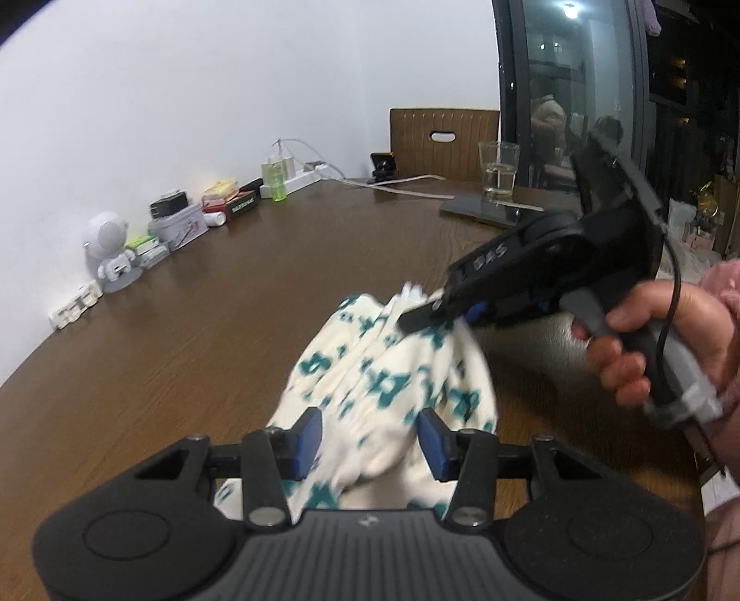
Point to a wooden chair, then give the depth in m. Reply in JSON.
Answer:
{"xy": [443, 138], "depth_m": 0.985}

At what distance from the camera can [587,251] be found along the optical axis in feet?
0.492

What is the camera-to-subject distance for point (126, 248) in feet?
1.544

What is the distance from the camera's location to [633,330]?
144 mm

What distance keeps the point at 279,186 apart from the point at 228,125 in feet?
0.703

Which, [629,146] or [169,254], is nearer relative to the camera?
[169,254]

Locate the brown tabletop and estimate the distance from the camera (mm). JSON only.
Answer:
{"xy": [208, 300], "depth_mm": 359}

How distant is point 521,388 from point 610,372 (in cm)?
7.2

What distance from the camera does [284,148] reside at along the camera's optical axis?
2.503 feet

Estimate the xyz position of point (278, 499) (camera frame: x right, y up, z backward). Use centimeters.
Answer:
(-2.0, -3.6, -6.4)

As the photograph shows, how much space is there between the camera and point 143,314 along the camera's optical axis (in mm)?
357

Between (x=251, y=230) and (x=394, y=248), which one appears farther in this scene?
(x=251, y=230)

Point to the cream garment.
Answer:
(392, 369)

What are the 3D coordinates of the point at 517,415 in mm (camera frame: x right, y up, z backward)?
(94, -54, -199)

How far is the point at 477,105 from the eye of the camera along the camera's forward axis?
1102 mm

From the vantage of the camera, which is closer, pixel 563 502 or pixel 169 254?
pixel 563 502

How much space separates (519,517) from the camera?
0.054 metres

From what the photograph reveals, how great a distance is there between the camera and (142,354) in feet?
0.947

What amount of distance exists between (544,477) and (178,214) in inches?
25.31

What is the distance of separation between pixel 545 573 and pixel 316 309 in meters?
0.296
